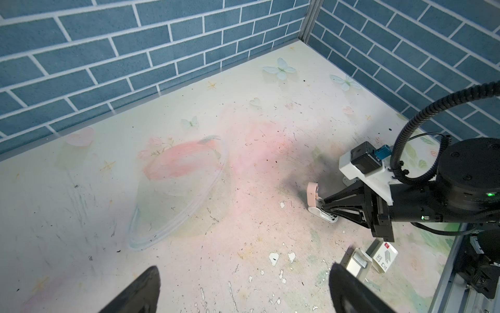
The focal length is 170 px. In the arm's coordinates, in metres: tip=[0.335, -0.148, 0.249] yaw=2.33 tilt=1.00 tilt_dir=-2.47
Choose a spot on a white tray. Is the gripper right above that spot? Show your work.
White tray: at (356, 264)
Going straight down, the gripper lands at: (221, 279)
Gap right in the picture ≈ 0.257 m
Gap up in the picture ≈ 0.021 m
Picture right, in the arm's axes = (cos(yaw), sin(yaw)) = (cos(2.33), sin(2.33)) = (-0.688, 0.725)
Picture up, in the arm's axes = (-sin(yaw), cos(yaw)) = (-0.725, -0.688)
Move = gap right × picture right + gap up × picture up = 0.257 × (-0.688, 0.725) + 0.021 × (-0.725, -0.688) = (-0.192, 0.172) m
Goal = tip + move = (0.335, -0.148) + (-0.192, 0.172) = (0.143, 0.024) m
Length of the move = √((-0.192)² + 0.172²) = 0.258 m
Lined up (within 0.02 m)? 0.258 ≥ 0.02, so no
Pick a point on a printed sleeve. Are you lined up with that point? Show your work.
Printed sleeve: at (385, 256)
Going straight down, the gripper lands at: (221, 279)
Gap right in the picture ≈ 0.312 m
Gap up in the picture ≈ 0.033 m
Picture right, in the arm's axes = (cos(yaw), sin(yaw)) = (cos(2.33), sin(2.33)) = (-0.688, 0.725)
Picture up, in the arm's axes = (-sin(yaw), cos(yaw)) = (-0.725, -0.688)
Move = gap right × picture right + gap up × picture up = 0.312 × (-0.688, 0.725) + 0.033 × (-0.725, -0.688) = (-0.239, 0.203) m
Goal = tip + move = (0.335, -0.148) + (-0.239, 0.203) = (0.096, 0.055) m
Length of the move = √((-0.239)² + 0.203²) = 0.314 m
Lined up (within 0.02 m)? 0.314 ≥ 0.02, so no
